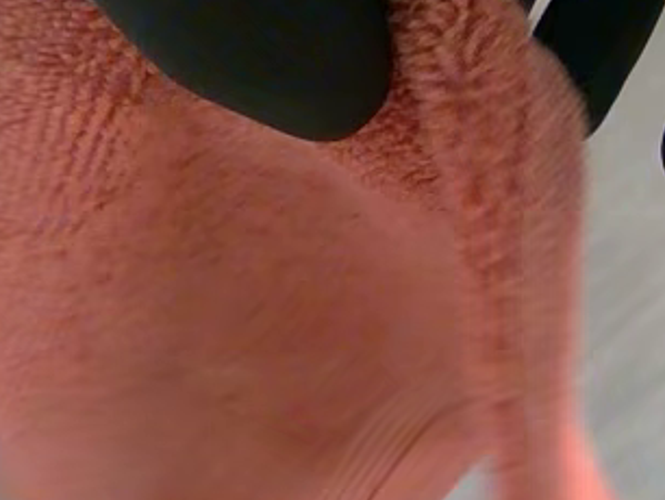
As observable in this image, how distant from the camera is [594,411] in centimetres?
52.7

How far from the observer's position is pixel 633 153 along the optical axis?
1.779ft

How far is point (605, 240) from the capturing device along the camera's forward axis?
54.0cm

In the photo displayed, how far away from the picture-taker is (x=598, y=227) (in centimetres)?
54.5
